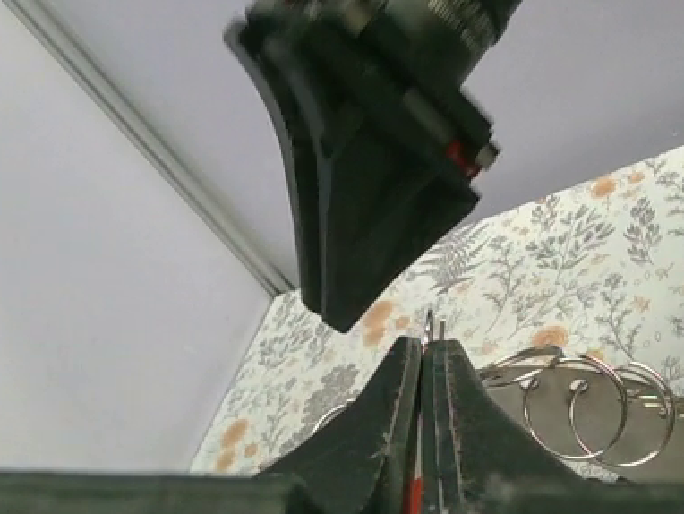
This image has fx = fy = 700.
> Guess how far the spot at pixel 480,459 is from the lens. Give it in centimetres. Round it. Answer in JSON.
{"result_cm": 8}
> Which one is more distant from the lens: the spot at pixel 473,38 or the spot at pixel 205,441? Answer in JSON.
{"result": "spot at pixel 205,441"}
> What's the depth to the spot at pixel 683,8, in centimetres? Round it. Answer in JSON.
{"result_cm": 69}
